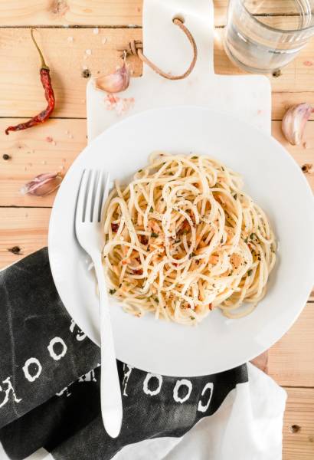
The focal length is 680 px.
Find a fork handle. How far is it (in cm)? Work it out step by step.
Location: (107, 363)
Opposite edges: (99, 258), (113, 436)
Apparent span = √((113 - 99)² + (436 - 258)²) = 179 px
True span ≈ 12.2 cm
Distance from the camera = focal length · true span / apparent span = 680 · 12.2 / 179 = 46.3 cm
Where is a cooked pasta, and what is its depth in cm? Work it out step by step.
Location: (186, 241)
Opposite edges: (109, 194), (264, 289)
Apparent span = √((264 - 109)² + (289 - 194)²) = 182 px
True span ≈ 13.6 cm
Distance from the camera = focal length · true span / apparent span = 680 · 13.6 / 182 = 50.8 cm
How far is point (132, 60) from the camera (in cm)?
54.3
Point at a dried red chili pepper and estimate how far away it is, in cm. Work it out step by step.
Location: (47, 95)
Opposite edges: (32, 29), (33, 126)
Apparent span = √((33 - 32)² + (126 - 29)²) = 97 px
True span ≈ 7.6 cm
Distance from the camera = focal length · true span / apparent span = 680 · 7.6 / 97 = 53.3 cm
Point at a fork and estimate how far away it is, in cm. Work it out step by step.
Location: (93, 250)
Opposite edges: (89, 172), (114, 436)
Apparent span = √((114 - 89)² + (436 - 172)²) = 265 px
True span ≈ 19.5 cm
Distance from the camera = focal length · true span / apparent span = 680 · 19.5 / 265 = 50.0 cm
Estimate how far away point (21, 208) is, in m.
0.547
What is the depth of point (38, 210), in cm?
54.7
